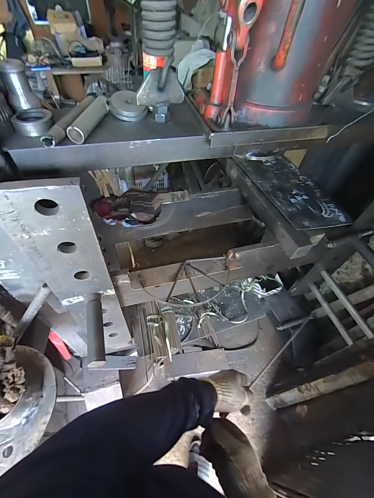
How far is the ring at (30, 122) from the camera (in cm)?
37.5
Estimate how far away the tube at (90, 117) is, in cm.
39.6
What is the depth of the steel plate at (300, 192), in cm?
74.1
